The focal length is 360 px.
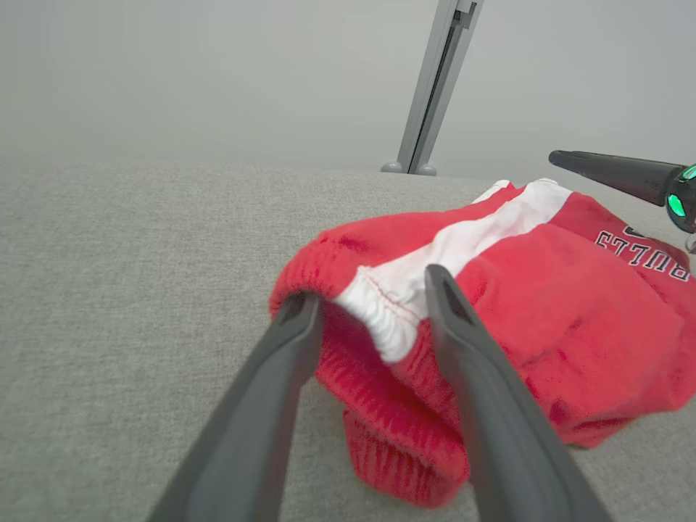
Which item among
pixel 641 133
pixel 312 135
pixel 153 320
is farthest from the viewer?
pixel 641 133

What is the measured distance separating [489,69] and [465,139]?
12.0 cm

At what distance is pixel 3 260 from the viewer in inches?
7.24

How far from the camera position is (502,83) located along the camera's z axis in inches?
21.68

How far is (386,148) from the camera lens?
604 mm

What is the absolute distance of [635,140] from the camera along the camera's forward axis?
2.162ft

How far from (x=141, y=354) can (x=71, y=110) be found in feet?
1.672

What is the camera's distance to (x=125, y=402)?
0.461 ft

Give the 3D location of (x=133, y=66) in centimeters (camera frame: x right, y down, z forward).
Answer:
(-27.7, -25.2, 47.4)

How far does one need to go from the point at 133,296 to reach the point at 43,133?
503mm

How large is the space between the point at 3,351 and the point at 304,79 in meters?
0.474

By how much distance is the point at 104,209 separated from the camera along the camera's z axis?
0.744 ft

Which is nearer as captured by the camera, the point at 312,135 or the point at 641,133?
the point at 312,135

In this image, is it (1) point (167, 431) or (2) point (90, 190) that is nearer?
(1) point (167, 431)

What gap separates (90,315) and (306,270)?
0.415ft

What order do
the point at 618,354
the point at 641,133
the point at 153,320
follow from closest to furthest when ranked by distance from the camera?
1. the point at 618,354
2. the point at 153,320
3. the point at 641,133

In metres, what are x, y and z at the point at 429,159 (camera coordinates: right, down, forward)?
(0.150, -0.186, 0.632)

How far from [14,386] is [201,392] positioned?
0.218 ft

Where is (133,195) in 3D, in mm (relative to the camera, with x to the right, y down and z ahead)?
(-140, -43, 245)

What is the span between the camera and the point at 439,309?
0.088m

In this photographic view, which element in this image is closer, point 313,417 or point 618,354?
point 618,354

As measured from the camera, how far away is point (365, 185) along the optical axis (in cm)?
31.1

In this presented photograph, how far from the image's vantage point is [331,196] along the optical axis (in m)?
0.282
